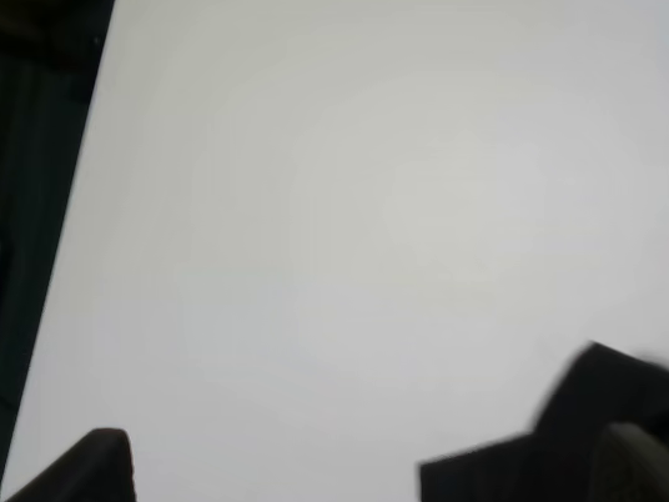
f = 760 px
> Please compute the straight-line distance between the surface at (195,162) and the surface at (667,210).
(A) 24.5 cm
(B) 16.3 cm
A
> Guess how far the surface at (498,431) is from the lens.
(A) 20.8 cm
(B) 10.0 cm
A
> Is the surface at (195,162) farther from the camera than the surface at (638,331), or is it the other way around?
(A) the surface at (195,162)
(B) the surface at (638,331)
A
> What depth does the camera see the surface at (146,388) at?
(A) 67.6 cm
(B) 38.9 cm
B
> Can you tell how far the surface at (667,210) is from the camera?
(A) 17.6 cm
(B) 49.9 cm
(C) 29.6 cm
A
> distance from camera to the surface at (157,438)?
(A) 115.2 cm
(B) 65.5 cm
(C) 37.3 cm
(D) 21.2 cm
C
